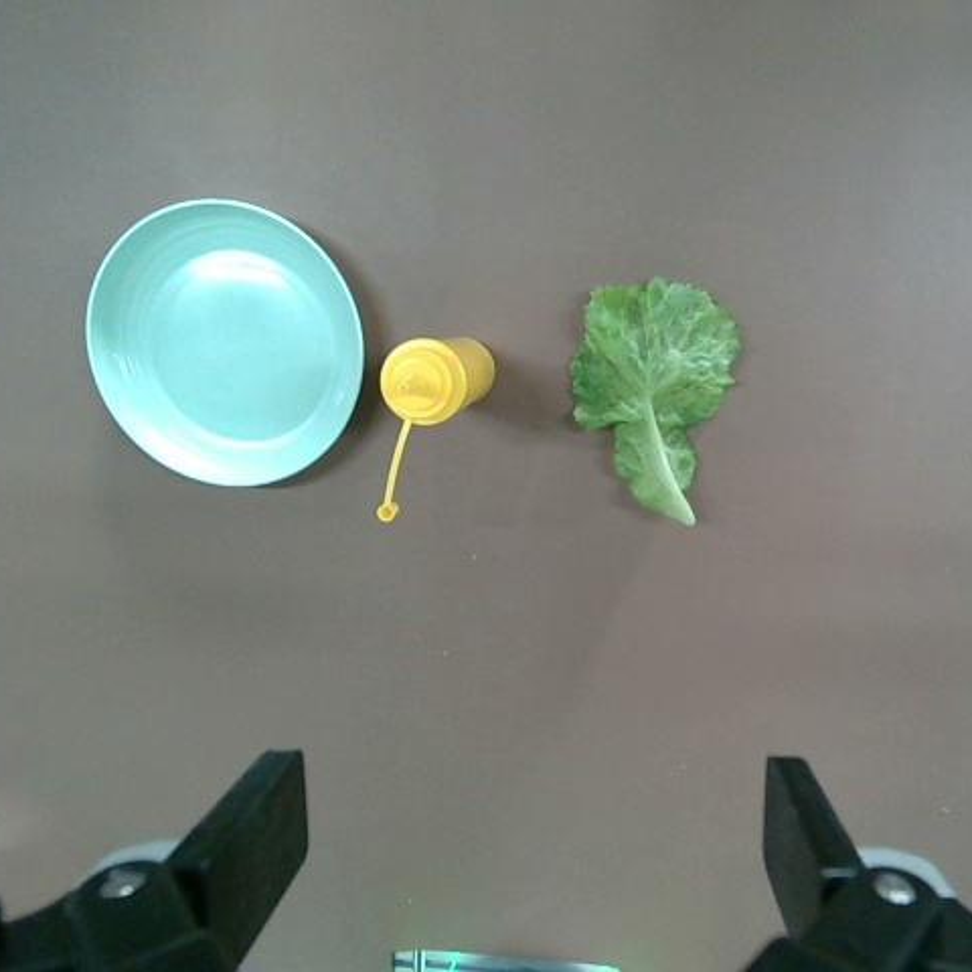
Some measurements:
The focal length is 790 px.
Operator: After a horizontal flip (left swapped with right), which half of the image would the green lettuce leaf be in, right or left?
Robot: left
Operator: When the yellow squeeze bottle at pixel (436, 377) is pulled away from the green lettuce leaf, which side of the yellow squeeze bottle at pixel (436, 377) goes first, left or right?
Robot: left
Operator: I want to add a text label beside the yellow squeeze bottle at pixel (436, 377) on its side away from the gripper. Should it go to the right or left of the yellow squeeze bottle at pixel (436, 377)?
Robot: left
